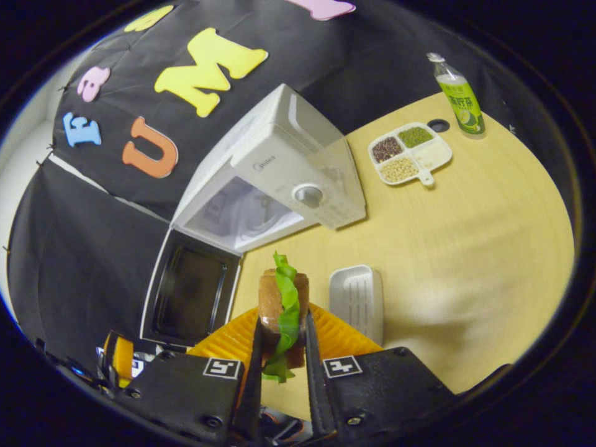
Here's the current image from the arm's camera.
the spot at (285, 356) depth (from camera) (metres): 0.10
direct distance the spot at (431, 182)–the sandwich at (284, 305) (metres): 0.33
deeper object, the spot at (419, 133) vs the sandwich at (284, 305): spot at (419, 133)
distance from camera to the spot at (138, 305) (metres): 0.82
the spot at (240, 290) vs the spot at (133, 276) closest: spot at (240, 290)
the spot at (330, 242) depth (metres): 0.41
